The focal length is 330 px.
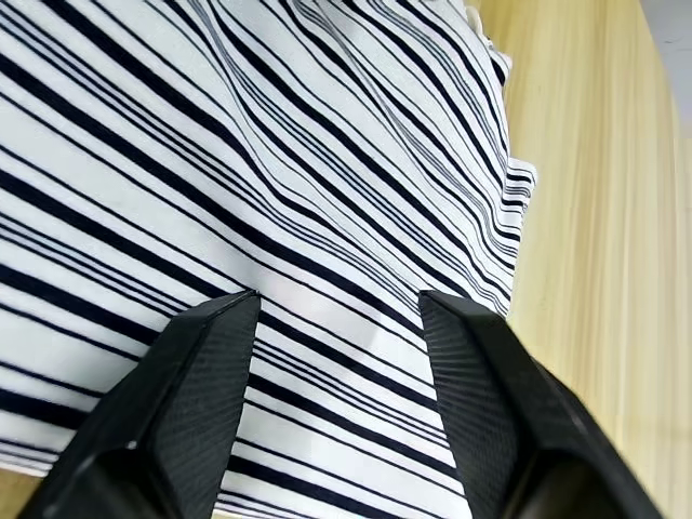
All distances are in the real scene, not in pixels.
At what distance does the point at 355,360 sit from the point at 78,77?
11.4 centimetres

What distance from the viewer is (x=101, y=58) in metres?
0.082

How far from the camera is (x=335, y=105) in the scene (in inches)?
4.96

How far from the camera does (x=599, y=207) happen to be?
0.959 ft

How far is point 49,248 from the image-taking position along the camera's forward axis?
0.074 m

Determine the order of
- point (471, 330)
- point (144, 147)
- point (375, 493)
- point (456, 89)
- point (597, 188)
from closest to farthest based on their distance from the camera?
1. point (471, 330)
2. point (144, 147)
3. point (375, 493)
4. point (456, 89)
5. point (597, 188)

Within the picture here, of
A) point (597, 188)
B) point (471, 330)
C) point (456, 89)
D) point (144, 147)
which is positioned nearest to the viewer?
point (471, 330)

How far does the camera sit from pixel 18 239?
0.071 meters

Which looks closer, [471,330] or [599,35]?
[471,330]

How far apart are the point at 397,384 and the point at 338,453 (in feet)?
0.112

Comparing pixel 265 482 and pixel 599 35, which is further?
pixel 599 35

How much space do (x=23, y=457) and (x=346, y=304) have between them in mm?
92

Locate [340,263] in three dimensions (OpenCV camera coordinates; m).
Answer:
(-0.002, -0.006, 0.123)

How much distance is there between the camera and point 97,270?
8.0cm

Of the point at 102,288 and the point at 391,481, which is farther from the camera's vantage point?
the point at 391,481

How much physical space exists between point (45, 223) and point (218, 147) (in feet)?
0.153

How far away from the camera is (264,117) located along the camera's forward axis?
0.110 m

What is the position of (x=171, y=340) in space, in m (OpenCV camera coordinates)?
(-0.035, 0.012, 0.066)

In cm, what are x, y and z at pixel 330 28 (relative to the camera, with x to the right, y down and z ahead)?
(-0.6, -9.5, 12.5)

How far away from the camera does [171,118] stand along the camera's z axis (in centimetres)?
9.1

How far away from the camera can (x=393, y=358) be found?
0.132 meters

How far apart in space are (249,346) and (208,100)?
73mm

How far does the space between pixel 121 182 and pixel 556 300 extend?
25.1cm
